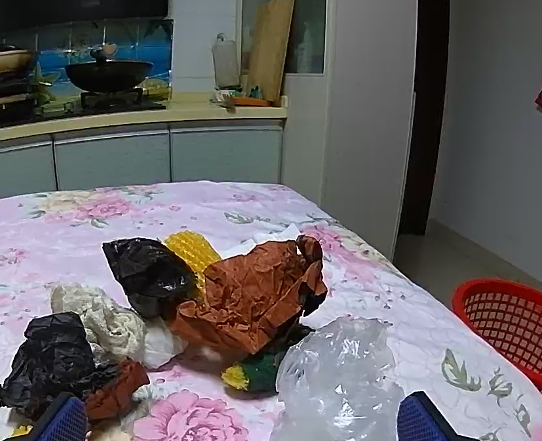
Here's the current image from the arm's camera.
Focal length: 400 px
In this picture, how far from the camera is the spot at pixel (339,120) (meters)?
I'd say 1.111 m.

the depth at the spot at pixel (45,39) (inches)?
That's 54.2 in.

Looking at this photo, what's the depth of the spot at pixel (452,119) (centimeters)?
Its depth is about 230.2 cm.

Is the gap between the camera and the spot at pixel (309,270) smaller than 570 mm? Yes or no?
yes

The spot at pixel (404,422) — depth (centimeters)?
Roughly 10.2 cm.

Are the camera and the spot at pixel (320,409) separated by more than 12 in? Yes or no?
no

